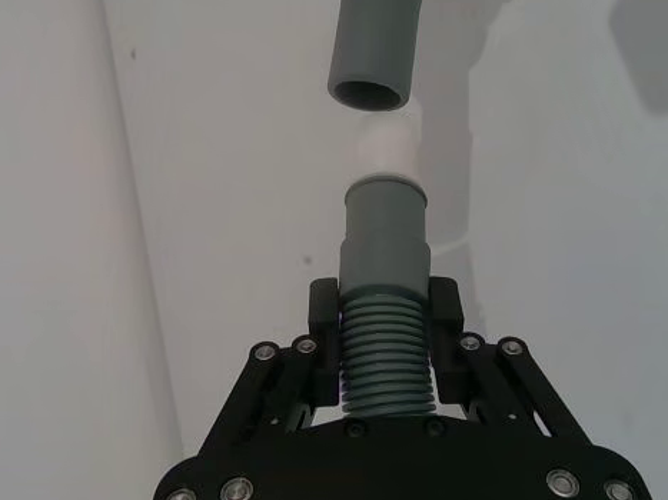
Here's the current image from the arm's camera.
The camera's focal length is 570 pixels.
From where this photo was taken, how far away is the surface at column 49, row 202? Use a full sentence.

Seen from the camera, the surface at column 49, row 202 lies at a depth of 44.1 cm.

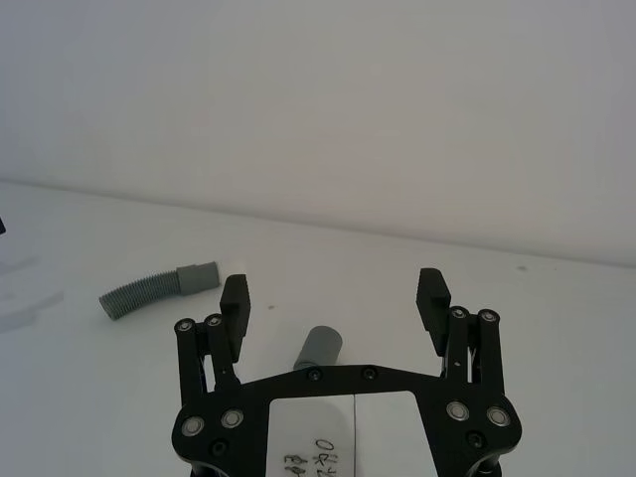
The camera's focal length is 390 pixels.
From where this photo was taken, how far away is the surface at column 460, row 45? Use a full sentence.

Seen from the camera, the surface at column 460, row 45 lies at a depth of 35.0 cm.

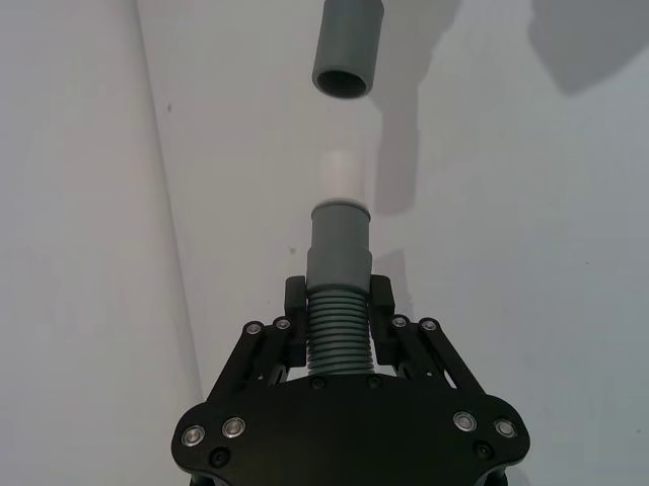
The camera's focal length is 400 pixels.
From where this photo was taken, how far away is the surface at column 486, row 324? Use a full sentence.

Seen from the camera, the surface at column 486, row 324 lies at a depth of 19.3 cm.

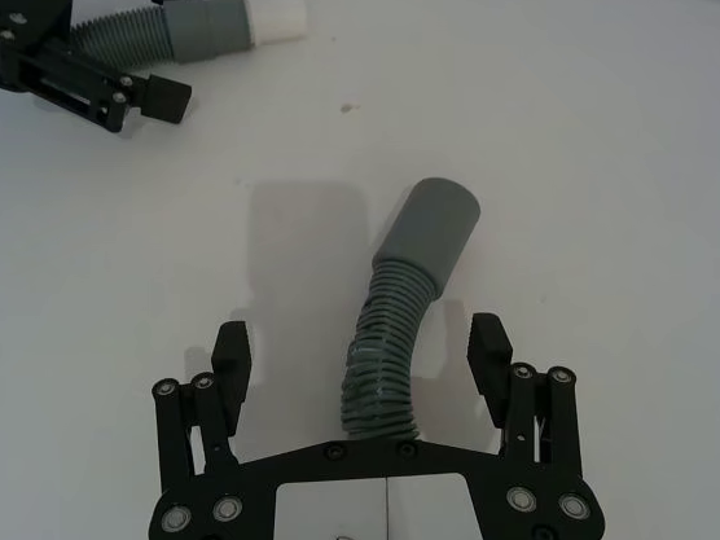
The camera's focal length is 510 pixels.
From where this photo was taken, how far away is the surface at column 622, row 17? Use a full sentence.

Seen from the camera, the surface at column 622, row 17 lies at a depth of 25.8 cm.

